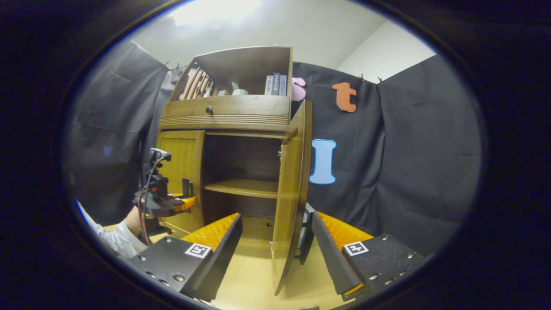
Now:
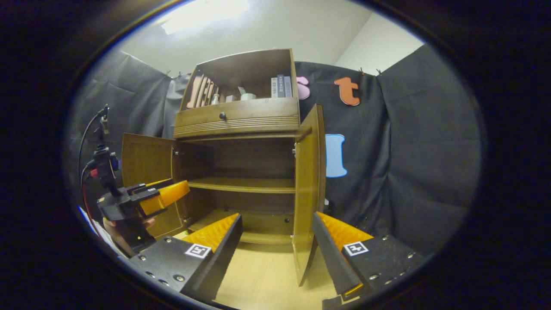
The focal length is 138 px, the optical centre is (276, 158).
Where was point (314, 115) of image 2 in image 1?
[301, 115]
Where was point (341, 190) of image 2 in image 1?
[327, 197]
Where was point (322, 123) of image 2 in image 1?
[309, 125]
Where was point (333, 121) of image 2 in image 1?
[326, 126]
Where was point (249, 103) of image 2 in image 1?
[239, 99]
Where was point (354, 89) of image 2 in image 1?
[351, 95]
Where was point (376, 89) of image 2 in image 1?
[375, 97]
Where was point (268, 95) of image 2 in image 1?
[261, 93]
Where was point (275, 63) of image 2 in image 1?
[273, 61]
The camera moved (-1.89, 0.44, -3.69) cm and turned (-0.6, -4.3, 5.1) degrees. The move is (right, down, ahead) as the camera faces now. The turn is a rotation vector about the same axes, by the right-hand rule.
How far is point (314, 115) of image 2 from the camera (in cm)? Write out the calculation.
Match in image 1: (301, 115)
Lens distortion: too large to triangulate
Estimated depth ≈ 21.0 cm
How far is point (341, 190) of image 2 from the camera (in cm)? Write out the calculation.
Match in image 1: (327, 197)
Lens distortion: too large to triangulate
Estimated depth ≈ 79.7 cm
